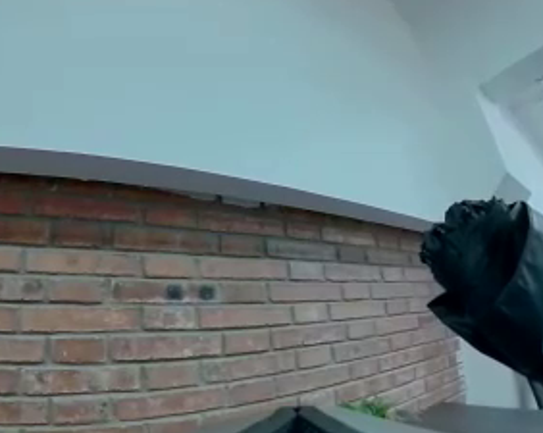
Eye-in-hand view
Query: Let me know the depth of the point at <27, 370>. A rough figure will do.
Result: Approximately 40 centimeters.
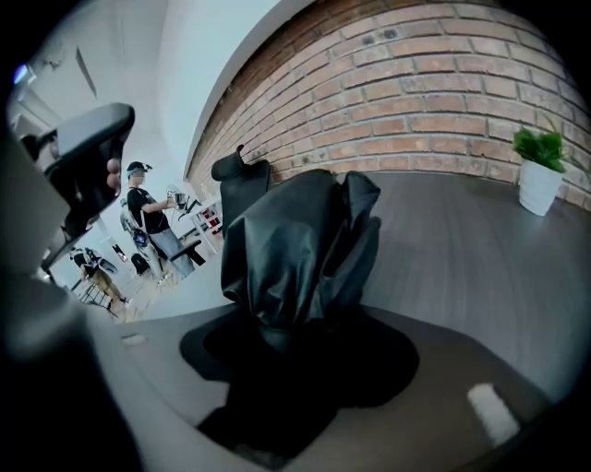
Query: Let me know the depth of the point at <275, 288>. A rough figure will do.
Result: Approximately 8 centimeters.
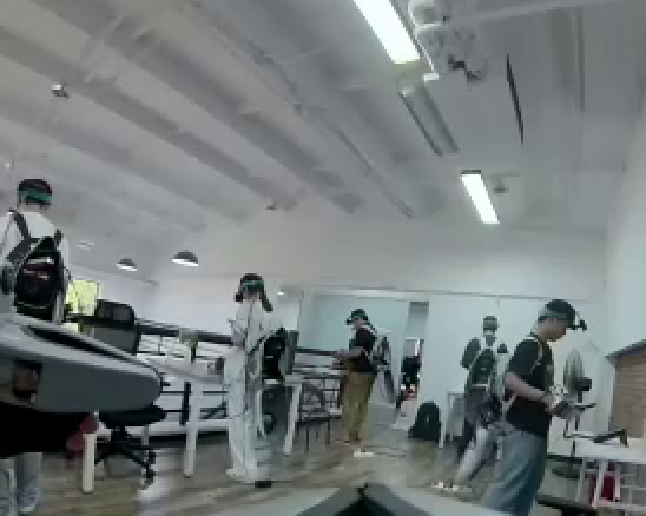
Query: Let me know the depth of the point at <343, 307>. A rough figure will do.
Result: Approximately 495 centimeters.
